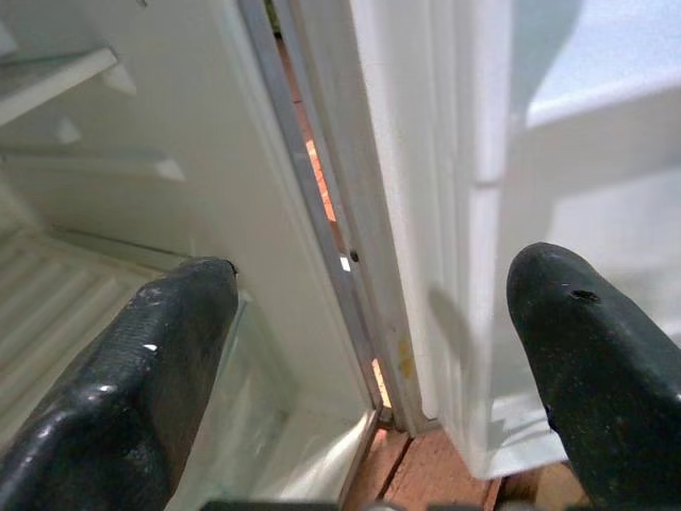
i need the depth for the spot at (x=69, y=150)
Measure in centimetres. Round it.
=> Roughly 34cm.
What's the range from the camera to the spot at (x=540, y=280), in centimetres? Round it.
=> Its depth is about 8cm.
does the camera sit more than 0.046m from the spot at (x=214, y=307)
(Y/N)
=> Y.
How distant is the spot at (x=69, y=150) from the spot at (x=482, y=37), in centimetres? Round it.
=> I'd say 34cm.
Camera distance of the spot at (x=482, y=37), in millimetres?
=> Approximately 125mm.
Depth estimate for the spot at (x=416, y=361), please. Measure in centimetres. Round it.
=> 36cm.
